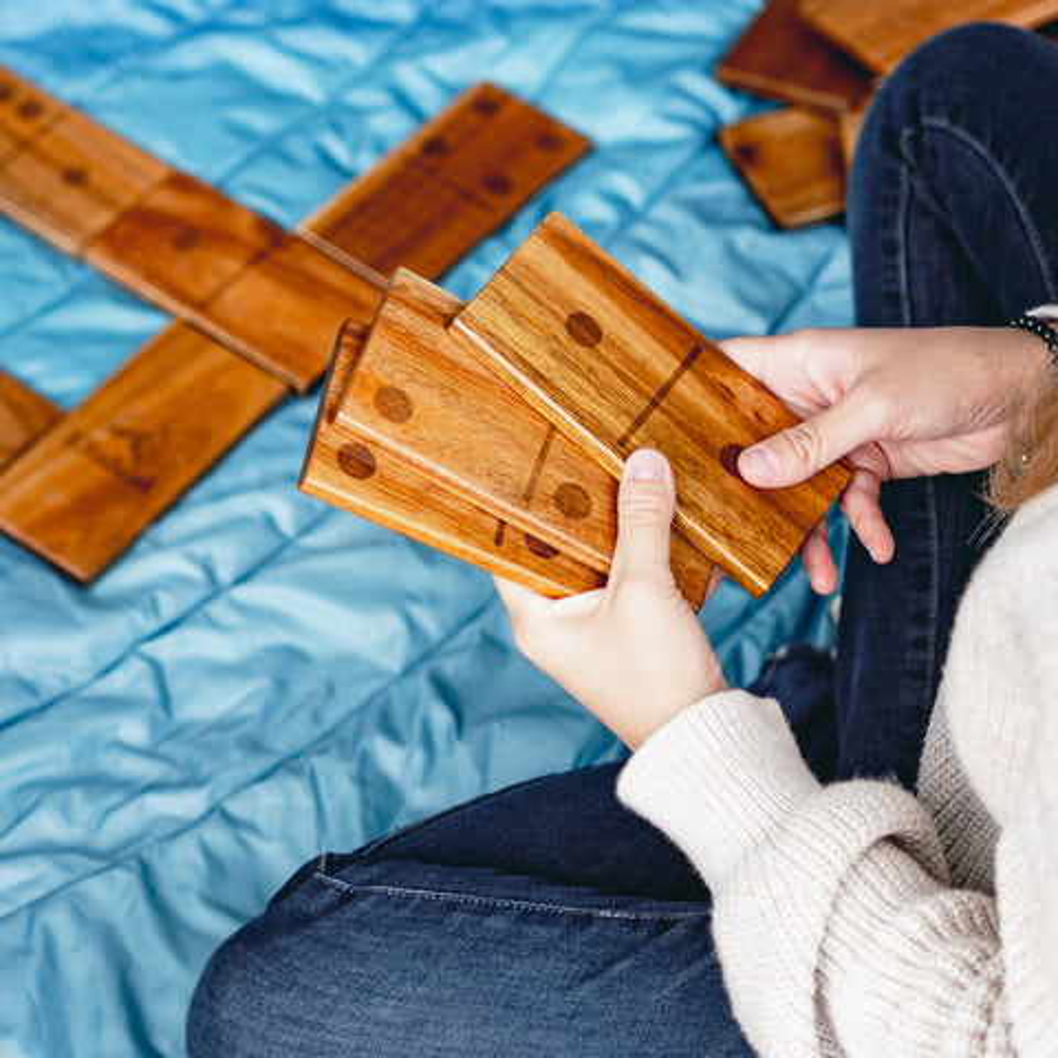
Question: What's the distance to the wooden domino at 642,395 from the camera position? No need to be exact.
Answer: 27 inches.

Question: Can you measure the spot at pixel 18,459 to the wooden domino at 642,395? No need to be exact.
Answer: 15 inches.

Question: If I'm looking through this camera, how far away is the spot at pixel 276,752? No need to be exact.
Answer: 33 inches.

